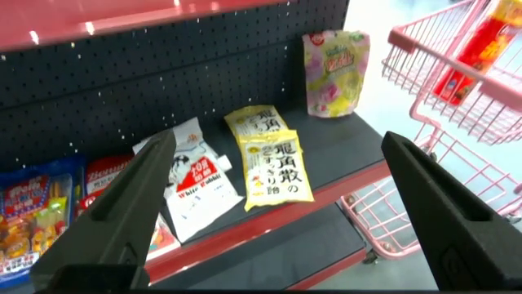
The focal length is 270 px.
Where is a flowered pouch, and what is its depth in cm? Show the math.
Pixel: (336, 48)
Edge pixels: (336, 31), (336, 116)
Span in pixels = 116 - 31 = 85 px
Real span ≈ 20.0 cm
Distance = focal length · real span / span in pixels = 270 · 20.0 / 85 = 63.5 cm
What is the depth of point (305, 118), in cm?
69.4
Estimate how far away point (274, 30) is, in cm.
58.5
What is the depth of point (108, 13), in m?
0.18
